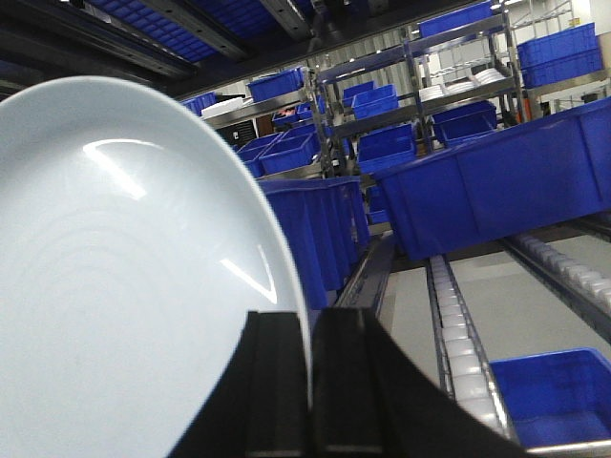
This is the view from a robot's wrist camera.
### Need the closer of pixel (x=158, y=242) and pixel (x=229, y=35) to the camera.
pixel (x=158, y=242)

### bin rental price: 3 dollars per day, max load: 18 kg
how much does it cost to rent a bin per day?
3 dollars

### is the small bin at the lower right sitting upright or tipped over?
it's sitting upright.

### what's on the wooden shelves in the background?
the shelves are metal, not wooden; they hold bins.

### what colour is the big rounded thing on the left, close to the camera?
it's white.

